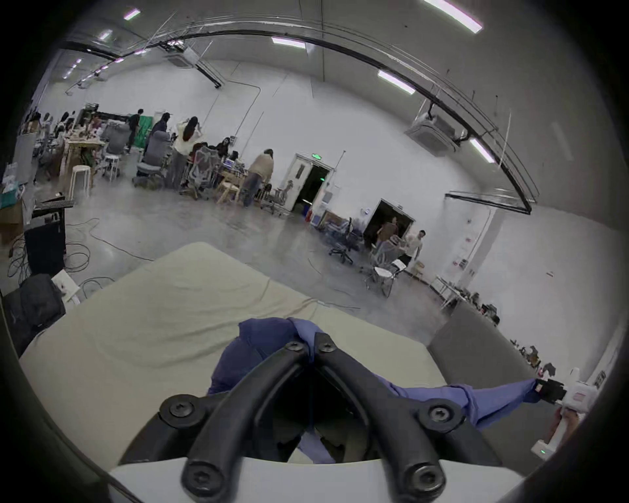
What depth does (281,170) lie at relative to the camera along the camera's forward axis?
20.675 feet

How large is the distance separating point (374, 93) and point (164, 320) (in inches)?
299.11

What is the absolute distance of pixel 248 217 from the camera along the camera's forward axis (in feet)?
12.926

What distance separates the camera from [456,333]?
1.074m

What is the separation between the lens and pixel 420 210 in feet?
21.106

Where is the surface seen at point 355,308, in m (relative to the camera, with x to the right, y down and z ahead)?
(0.576, 0.803, 2.531)

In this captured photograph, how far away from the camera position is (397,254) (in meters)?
3.656

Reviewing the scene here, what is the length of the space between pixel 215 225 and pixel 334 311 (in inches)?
97.19

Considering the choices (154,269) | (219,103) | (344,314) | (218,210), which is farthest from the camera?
(219,103)

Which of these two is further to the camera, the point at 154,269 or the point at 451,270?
the point at 451,270

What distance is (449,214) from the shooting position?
248.89 inches

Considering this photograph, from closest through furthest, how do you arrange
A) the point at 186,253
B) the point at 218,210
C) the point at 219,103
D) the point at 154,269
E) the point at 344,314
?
the point at 154,269 < the point at 186,253 < the point at 344,314 < the point at 218,210 < the point at 219,103

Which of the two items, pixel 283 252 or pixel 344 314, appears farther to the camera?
pixel 283 252

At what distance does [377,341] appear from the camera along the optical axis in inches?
43.38

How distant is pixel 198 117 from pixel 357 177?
7162mm

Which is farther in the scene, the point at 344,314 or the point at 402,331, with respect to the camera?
the point at 402,331

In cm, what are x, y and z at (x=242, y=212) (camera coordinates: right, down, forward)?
(-169.7, -95.0, 409.7)

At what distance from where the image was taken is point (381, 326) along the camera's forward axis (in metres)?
2.387

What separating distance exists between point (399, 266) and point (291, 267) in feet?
6.967

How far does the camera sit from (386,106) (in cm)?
514.0

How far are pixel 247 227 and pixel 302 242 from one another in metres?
1.303

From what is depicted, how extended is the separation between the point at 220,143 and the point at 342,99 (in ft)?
15.426

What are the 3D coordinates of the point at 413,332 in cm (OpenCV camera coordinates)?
(164.5, 133.4, 262.9)
